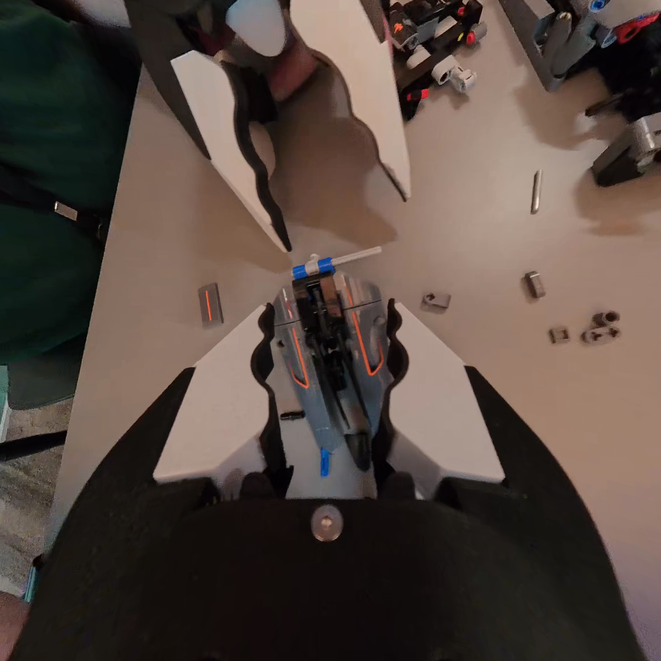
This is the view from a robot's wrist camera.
Looking at this photo, what's the depth of pixel <538, 203>?
(1) 27.2 cm
(2) 5.6 cm
(3) 9.5 cm
(4) 16.0 cm
Answer: (4)
Please determine how far apart pixel <41, 10> and pixel <133, 302> are.
(1) 93.4 cm
(2) 10.5 cm
(3) 45.1 cm
(4) 21.8 cm
Answer: (4)
If I'm looking through this camera, how far away is pixel <584, 320>?
(1) 8.7 cm
(2) 15.1 cm
Answer: (2)
